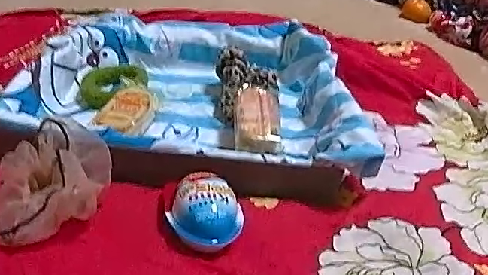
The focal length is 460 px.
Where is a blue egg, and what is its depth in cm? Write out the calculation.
Location: (204, 210)
Edges: (180, 181), (228, 245)
Size in pixels = √((228 - 180)² + (245 - 181)²) = 80 px
Physical size ≈ 5.4 cm
Distance from the camera = focal length × physical size / size in pixels = 460 × 5.4 / 80 = 31.1 cm
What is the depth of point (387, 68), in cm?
52.3
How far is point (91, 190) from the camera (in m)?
0.31
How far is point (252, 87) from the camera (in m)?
0.43
